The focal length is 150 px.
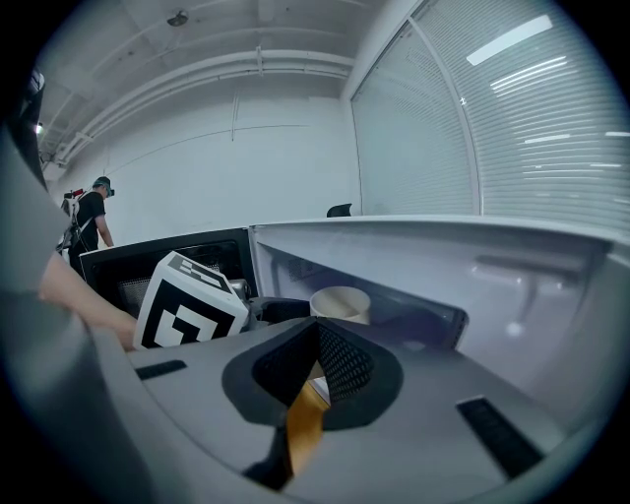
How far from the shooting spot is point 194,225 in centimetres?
144.8

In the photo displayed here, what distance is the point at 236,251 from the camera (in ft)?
0.85

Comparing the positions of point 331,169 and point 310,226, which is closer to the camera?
point 310,226

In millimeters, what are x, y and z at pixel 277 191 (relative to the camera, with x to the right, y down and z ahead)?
(-452, -655, 1606)

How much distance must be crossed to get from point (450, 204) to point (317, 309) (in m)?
0.88

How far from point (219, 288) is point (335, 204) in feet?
5.80

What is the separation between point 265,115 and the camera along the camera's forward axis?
143.6 centimetres

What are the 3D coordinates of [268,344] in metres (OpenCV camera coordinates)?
(-0.025, 0.050, 0.068)

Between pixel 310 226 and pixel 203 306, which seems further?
pixel 310 226

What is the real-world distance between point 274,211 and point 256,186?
353 mm

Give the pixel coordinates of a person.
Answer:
(93,213)

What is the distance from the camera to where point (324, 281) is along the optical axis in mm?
412

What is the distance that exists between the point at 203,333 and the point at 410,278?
12.5cm

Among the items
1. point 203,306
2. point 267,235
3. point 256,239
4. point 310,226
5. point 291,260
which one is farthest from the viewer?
point 291,260

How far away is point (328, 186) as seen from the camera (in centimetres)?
170.5

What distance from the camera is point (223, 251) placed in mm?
246

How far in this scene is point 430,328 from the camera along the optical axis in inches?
9.39

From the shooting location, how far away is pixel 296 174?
1.62 meters
